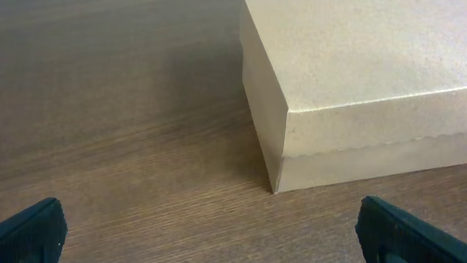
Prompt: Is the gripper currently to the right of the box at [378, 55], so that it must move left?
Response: No.

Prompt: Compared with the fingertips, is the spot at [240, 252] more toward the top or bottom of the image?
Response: Bottom.

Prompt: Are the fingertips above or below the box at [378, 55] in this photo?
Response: Below.

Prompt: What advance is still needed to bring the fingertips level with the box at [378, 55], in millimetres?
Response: Around 111 millimetres.

